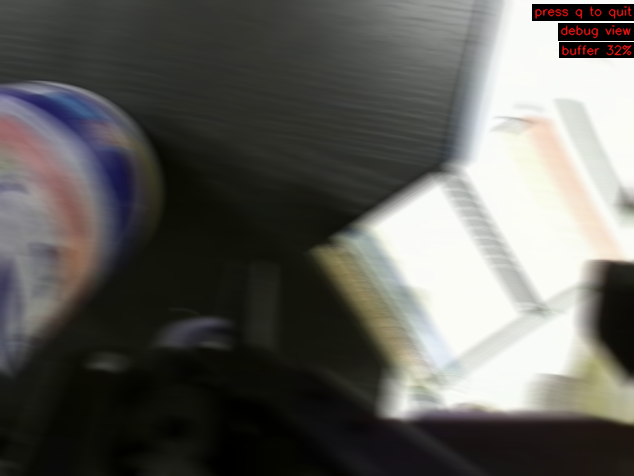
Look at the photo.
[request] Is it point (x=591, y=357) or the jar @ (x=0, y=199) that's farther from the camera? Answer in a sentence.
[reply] Point (x=591, y=357) is further away.
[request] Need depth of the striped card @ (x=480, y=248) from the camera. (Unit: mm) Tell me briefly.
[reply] Depth: 324 millimetres.
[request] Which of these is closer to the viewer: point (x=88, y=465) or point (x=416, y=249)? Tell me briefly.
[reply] Looks like point (x=88, y=465).
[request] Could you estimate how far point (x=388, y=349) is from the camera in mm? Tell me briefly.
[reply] 333 millimetres or so.
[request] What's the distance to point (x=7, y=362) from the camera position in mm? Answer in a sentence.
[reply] The depth is 195 millimetres.
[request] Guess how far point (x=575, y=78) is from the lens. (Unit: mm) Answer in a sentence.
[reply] Its depth is about 302 millimetres.
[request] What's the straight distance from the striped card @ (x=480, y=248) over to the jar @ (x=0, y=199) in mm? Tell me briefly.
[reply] Straight line: 234 millimetres.
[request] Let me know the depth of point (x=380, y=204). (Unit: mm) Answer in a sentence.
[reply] Its depth is about 339 millimetres.
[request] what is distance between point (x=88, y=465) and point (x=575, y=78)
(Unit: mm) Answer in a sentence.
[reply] That's roughly 295 millimetres.
